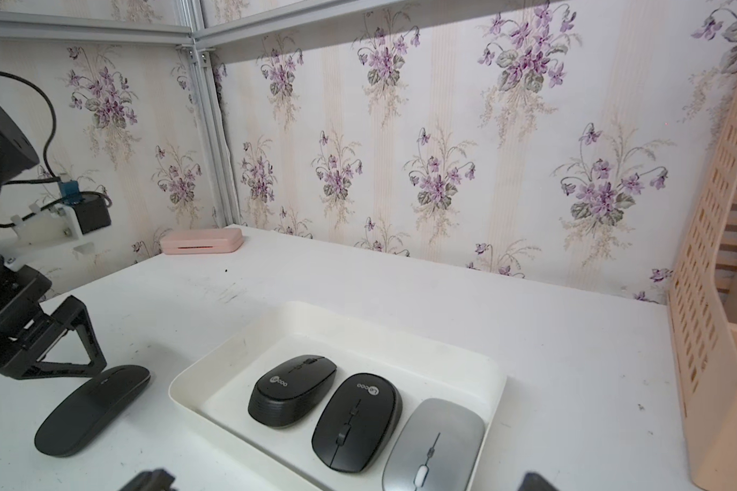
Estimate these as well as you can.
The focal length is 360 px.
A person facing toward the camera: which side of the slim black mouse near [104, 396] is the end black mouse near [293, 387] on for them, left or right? left
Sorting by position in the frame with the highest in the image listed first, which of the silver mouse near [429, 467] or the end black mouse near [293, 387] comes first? the end black mouse
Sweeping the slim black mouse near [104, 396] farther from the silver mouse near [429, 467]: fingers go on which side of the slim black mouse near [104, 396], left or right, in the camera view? right
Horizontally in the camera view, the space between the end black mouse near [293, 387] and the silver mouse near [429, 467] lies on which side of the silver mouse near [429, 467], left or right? left
